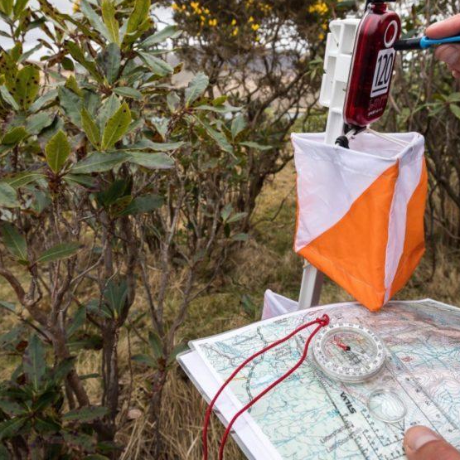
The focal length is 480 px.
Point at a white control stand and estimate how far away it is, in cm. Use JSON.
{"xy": [333, 123], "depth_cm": 37.6}
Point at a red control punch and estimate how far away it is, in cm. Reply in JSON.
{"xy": [371, 64], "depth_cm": 33.0}
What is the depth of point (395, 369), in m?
0.332
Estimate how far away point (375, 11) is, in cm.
32.4
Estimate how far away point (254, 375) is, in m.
0.332
